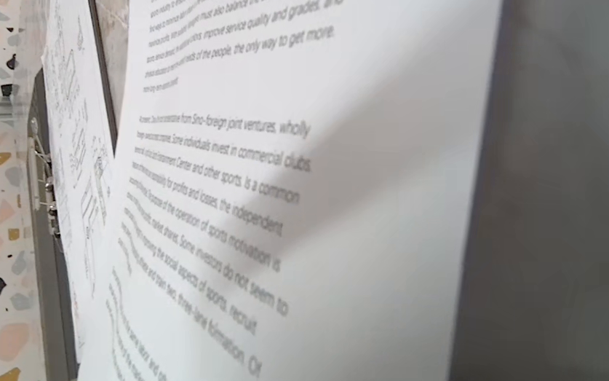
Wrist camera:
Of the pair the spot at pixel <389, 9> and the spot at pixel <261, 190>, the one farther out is the spot at pixel <261, 190>.
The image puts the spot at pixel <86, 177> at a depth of 34.9cm.
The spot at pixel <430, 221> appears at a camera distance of 9.8cm.
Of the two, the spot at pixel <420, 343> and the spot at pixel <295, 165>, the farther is the spot at pixel <295, 165>.
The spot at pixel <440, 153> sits 9.4cm from the camera.
